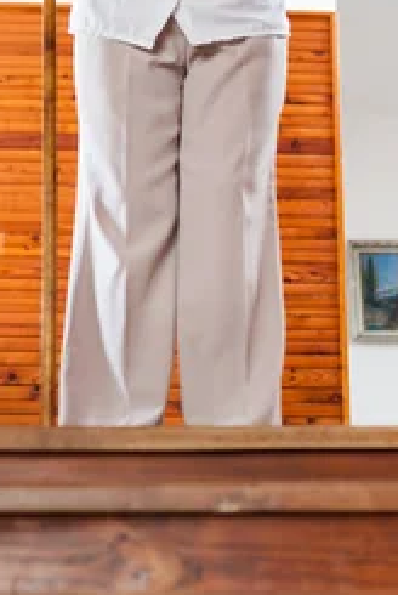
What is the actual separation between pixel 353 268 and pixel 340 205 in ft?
8.96

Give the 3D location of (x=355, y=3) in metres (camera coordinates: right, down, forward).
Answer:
(0.88, -1.64, 7.14)

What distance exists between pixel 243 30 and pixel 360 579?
1126 mm

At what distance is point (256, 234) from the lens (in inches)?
90.1

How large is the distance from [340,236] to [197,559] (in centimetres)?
382

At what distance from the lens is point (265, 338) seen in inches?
89.8

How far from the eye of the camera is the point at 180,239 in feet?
7.42

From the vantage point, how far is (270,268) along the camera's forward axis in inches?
91.0

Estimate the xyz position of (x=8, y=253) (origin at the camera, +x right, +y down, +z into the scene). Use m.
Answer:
(-0.74, -0.17, 5.05)

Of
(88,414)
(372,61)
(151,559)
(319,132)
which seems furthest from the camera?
(372,61)

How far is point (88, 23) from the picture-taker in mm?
2285

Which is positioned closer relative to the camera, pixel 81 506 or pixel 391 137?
pixel 81 506

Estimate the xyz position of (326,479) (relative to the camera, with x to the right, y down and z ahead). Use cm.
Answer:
(16, 22, 165)

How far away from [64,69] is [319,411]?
166 cm

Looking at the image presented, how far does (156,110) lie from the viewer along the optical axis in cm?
227

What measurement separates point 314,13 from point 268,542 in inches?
167

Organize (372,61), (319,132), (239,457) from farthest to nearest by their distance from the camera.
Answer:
(372,61), (319,132), (239,457)

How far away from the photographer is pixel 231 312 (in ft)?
7.37

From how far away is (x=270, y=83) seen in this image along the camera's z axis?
2.29 meters

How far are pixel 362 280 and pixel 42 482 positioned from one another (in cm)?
643

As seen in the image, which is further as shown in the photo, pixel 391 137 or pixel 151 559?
pixel 391 137

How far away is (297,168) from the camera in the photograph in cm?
525

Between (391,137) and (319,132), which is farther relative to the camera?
(391,137)
